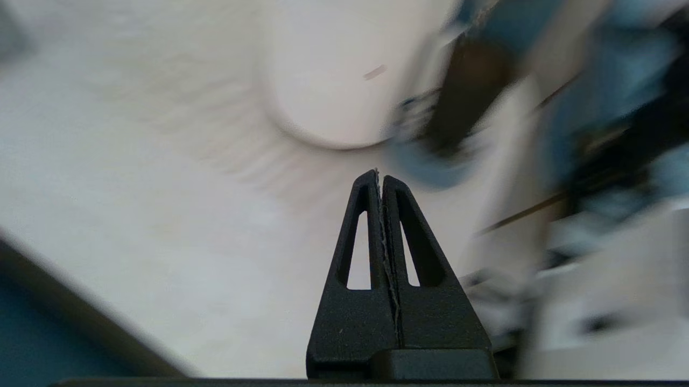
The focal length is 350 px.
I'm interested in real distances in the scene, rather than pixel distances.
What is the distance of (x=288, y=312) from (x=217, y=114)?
0.282 m

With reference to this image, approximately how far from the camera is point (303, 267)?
376 millimetres

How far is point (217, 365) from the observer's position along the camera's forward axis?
32.2 cm

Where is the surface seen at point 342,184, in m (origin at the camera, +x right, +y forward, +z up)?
(-0.004, 0.434, 0.016)

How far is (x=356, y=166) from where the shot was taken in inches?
17.68

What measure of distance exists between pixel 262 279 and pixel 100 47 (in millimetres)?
443

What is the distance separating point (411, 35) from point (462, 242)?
384mm

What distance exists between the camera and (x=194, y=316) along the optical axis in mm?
342

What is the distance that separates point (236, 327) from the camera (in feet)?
1.117

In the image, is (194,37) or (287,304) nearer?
(287,304)

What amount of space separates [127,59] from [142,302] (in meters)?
0.368

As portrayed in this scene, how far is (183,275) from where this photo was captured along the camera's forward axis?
36.2 cm

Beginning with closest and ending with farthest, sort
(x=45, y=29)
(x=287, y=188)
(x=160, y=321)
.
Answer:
(x=160, y=321)
(x=287, y=188)
(x=45, y=29)

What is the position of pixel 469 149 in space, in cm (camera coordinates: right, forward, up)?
(15.1, 42.7, 5.9)

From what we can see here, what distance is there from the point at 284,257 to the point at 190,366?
13.4 cm

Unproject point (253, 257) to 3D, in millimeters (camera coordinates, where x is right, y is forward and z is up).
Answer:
(-99, 377, -65)

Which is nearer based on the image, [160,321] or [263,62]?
[160,321]

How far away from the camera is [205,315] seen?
0.343 meters

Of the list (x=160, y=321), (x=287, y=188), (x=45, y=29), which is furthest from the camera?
(x=45, y=29)

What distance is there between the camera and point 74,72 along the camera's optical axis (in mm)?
489

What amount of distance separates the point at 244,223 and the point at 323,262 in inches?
3.97

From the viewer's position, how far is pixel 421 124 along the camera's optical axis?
0.432 meters

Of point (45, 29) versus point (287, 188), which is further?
point (45, 29)
